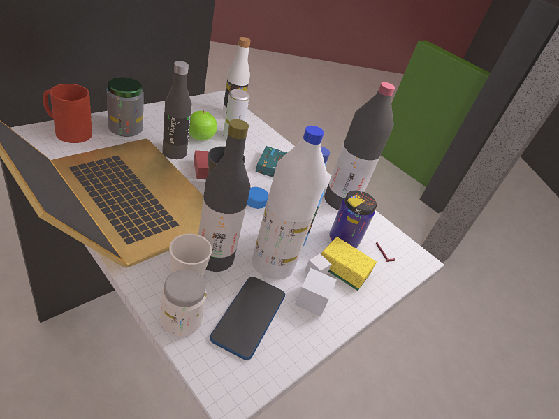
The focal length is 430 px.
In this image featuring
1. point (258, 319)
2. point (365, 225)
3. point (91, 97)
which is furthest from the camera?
point (91, 97)

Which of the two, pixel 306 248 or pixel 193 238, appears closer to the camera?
pixel 193 238

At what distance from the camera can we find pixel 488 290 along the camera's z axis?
2354 millimetres

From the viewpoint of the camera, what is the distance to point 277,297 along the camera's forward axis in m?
0.793

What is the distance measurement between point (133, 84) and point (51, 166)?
28.4 cm

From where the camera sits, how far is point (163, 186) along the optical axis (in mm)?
951

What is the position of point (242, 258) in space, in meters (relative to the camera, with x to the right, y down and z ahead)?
(-0.073, 0.097, 0.859)

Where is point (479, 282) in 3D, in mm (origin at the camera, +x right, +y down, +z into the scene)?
(1111, 405, 2385)

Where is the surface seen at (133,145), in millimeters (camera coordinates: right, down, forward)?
(-354, -154, 1038)

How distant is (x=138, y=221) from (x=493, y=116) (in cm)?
216.0

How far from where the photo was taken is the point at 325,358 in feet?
2.399

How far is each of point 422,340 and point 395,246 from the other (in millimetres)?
1201

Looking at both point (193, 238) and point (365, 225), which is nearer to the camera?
point (193, 238)

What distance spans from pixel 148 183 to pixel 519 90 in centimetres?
167.7

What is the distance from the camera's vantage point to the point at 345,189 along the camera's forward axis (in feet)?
3.293

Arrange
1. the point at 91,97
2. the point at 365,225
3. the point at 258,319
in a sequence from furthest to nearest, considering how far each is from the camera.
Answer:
the point at 91,97 → the point at 365,225 → the point at 258,319

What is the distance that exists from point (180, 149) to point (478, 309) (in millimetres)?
1861

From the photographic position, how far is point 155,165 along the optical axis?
0.998 meters

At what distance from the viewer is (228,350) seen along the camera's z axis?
27.36 inches

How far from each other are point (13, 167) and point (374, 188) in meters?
2.445

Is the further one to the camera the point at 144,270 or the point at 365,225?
the point at 365,225

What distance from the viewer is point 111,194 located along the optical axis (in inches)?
35.23

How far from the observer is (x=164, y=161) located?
1018 millimetres
